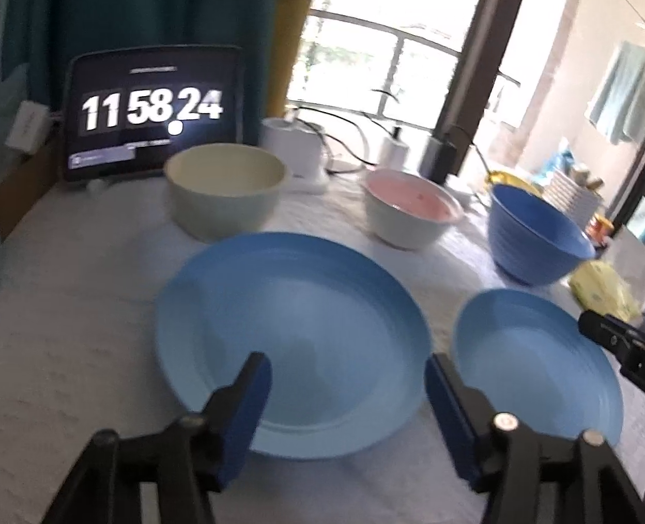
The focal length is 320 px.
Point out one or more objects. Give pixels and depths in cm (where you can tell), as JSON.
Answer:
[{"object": "white textured tablecloth", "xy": [37, 360]}, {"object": "cream round bowl", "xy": [226, 195]}, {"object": "large pale-blue round plate", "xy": [291, 329], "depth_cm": 23.0}, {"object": "clock", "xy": [154, 112], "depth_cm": 33.1}]

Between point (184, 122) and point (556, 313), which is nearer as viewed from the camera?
point (556, 313)

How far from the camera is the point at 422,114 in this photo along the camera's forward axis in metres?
1.956

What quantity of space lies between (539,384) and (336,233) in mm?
258

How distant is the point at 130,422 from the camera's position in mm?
148

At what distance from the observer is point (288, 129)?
1.289 feet

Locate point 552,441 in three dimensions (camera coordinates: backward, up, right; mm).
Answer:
(-58, -47, 61)

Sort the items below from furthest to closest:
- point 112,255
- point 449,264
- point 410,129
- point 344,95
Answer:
point 410,129
point 344,95
point 449,264
point 112,255

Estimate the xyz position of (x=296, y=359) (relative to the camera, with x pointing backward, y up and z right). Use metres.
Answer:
(-0.211, -0.067, -0.019)

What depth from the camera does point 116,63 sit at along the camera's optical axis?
11.22 inches

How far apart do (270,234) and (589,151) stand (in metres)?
2.705

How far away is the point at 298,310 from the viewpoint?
0.246 m

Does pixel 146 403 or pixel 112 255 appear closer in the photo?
pixel 146 403

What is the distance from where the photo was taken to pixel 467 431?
67mm

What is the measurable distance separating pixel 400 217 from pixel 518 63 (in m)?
2.305

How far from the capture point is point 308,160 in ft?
1.374

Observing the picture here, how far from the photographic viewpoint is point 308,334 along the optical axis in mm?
230

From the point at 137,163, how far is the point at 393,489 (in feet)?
1.382
